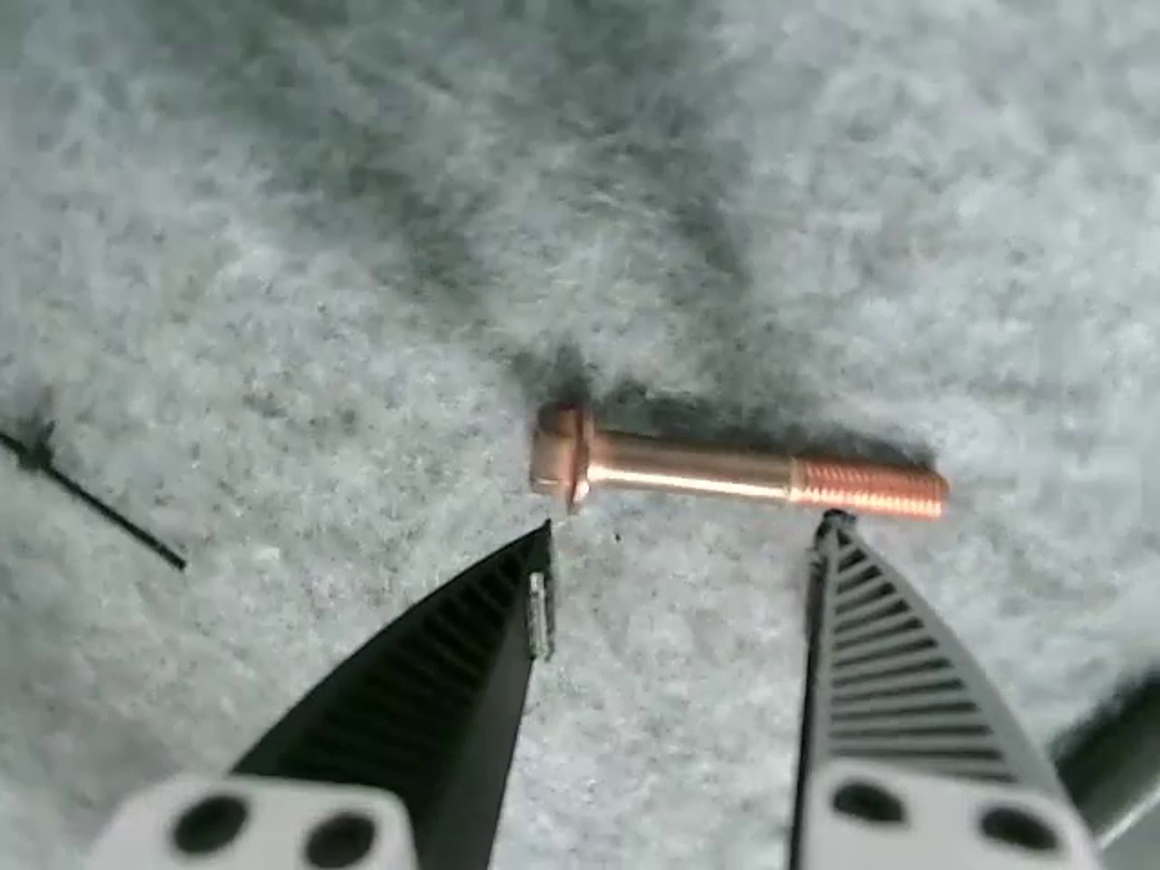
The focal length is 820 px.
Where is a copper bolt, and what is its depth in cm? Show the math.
Pixel: (725, 475)
Opposite edges: (532, 451), (927, 519)
Size in the image = √((927 − 532)² + (519 − 451)²) = 401 px
Actual size ≈ 7.9 cm
Depth = focal length × actual size ÷ size in the image = 820 × 7.9 ÷ 401 = 16.2 cm
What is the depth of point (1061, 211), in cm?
14.4
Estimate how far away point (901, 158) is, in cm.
14.1
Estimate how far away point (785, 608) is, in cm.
18.3
